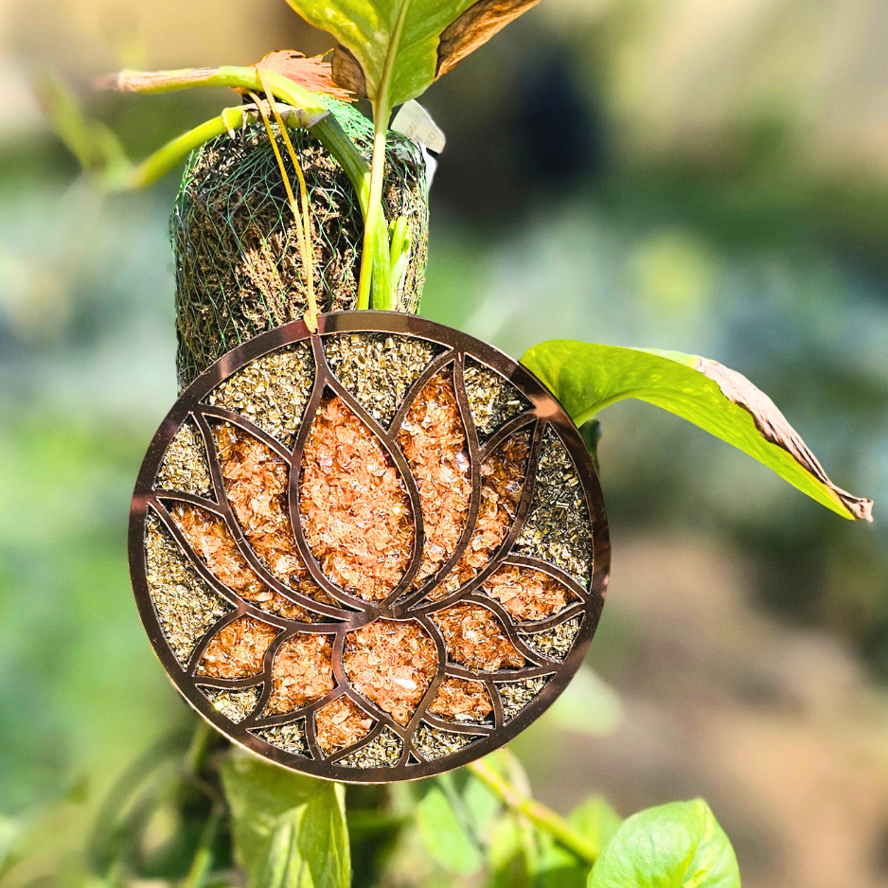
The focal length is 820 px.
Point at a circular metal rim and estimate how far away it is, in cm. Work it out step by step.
Location: (453, 345)
Edge pixels: (158, 428), (590, 640)
Apparent span = √((590 − 158)² + (640 − 428)²) = 481 px
Real span ≈ 9.7 cm
Distance from the camera = focal length × real span / apparent span = 820 × 9.7 / 481 = 16.5 cm
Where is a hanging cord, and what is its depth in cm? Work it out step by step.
Location: (291, 198)
Edge pixels: (258, 67), (315, 332)
Apparent span = √((315 − 258)² + (332 − 67)²) = 271 px
Real span ≈ 5.2 cm
Distance from the camera = focal length × real span / apparent span = 820 × 5.2 / 271 = 15.7 cm
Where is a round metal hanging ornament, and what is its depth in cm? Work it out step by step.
Location: (367, 546)
Edge pixels: (136, 486), (598, 611)
Apparent span = √((598 − 136)² + (611 − 486)²) = 479 px
Real span ≈ 9.7 cm
Distance from the camera = focal length × real span / apparent span = 820 × 9.7 / 479 = 16.6 cm
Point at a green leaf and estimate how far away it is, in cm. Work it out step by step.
Location: (689, 402)
Edge pixels: (536, 346), (871, 502)
Apparent span = √((871 − 536)² + (502 − 346)²) = 370 px
Real span ≈ 7.2 cm
Distance from the camera = focal length × real span / apparent span = 820 × 7.2 / 370 = 16.0 cm
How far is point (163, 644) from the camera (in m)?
0.165
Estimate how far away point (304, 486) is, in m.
0.162
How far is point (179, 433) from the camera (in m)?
0.159
